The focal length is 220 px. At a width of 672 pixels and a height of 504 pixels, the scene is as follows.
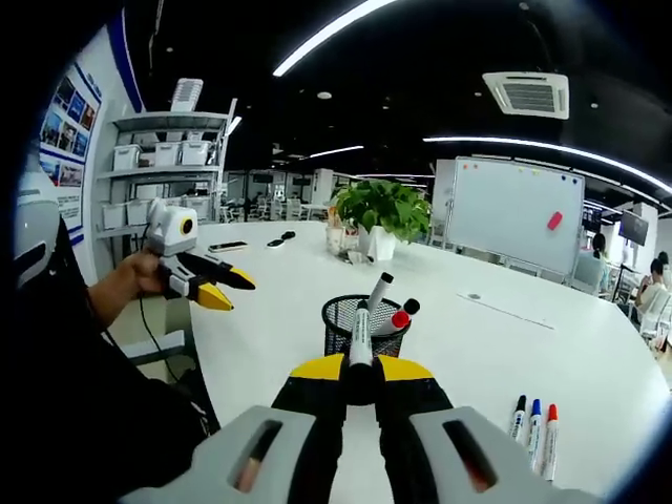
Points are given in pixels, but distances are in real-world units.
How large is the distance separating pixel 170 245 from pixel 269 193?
19.908 ft

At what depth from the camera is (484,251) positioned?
1.218m

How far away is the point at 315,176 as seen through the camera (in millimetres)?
5437

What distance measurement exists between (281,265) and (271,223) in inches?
41.80

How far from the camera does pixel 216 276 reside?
0.292m

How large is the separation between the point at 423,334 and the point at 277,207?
6.079 m

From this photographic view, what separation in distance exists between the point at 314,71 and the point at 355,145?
2.839 m

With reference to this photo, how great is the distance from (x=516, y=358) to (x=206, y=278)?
48.5 centimetres

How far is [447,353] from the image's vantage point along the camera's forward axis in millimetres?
297

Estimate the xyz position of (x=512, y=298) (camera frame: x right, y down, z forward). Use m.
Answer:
(0.481, 0.128, 0.528)

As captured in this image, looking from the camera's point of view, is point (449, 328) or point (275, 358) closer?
point (275, 358)

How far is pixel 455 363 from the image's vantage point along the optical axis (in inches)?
10.68

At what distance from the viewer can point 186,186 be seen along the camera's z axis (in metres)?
3.694

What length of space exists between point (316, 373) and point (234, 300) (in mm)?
384

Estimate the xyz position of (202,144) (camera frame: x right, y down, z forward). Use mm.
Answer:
(-1447, -1076, 1560)

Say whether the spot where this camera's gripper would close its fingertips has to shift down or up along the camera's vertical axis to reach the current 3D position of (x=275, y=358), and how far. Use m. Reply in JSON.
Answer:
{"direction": "down", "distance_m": 0.080}

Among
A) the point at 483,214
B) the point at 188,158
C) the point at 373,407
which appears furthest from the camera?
the point at 188,158

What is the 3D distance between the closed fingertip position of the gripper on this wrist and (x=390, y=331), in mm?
60

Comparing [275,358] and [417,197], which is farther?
[417,197]

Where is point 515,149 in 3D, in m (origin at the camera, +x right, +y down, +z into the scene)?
(3.216, -2.110, 3.118)

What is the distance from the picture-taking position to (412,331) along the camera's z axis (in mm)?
360

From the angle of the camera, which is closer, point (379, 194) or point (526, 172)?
point (379, 194)

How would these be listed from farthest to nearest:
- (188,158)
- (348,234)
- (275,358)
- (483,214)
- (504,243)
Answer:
(188,158) → (483,214) → (504,243) → (348,234) → (275,358)

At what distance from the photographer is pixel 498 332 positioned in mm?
352

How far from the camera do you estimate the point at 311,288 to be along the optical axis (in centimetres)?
50.9

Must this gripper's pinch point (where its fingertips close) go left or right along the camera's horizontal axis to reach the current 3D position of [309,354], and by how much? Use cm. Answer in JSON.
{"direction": "left", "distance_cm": 7.1}

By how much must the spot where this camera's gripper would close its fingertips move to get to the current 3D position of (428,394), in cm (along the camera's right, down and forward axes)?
(1.7, -0.4, -6.1)
